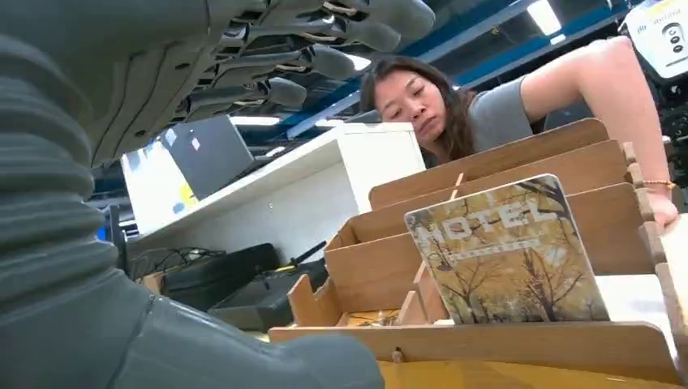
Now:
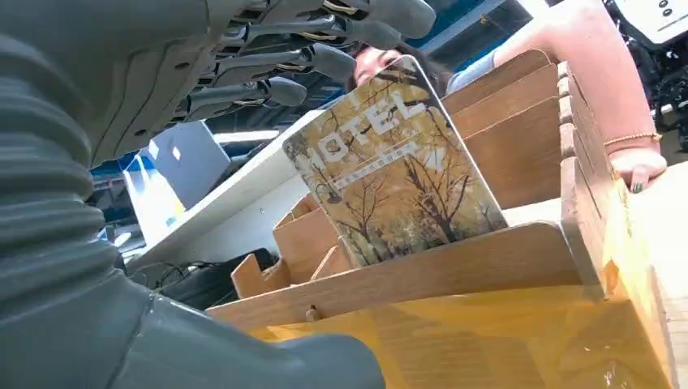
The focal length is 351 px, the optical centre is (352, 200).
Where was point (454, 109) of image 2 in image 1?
[509, 160]
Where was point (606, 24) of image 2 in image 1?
[634, 71]
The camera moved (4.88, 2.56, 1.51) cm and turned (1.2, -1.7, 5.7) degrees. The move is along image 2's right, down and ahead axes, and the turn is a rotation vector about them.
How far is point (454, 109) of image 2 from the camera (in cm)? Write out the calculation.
Match in image 1: (509, 160)
Lens distortion: small
With the camera's turn undone = (509, 160) rotated by (-1.2, 1.7, -5.7) degrees = (517, 151)
Disparity in x = 517 − 454 = 63 px
Pixels from centre = 517 − 352 = 165 px
Depth = (focal length × move right − pixels from centre × move ahead) ÷ disparity = (351 × 4.88 − 165 × 1.51) ÷ 63 = (1712.88 − 249.15) ÷ 63 = 1463.73 ÷ 63 = 23.2 cm
